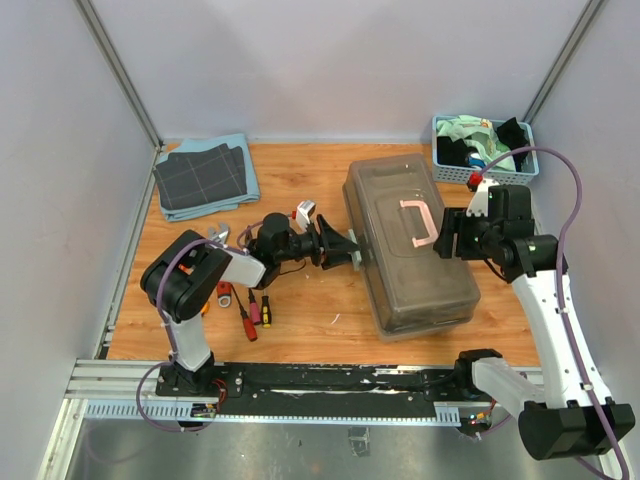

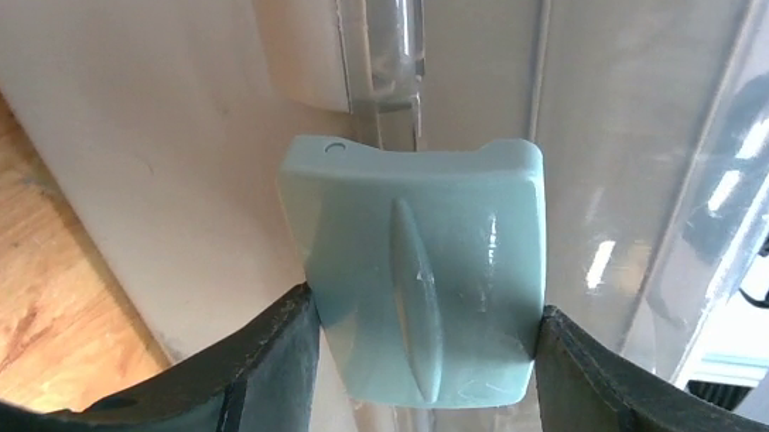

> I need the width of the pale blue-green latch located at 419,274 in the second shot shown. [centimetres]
About 5.3 cm
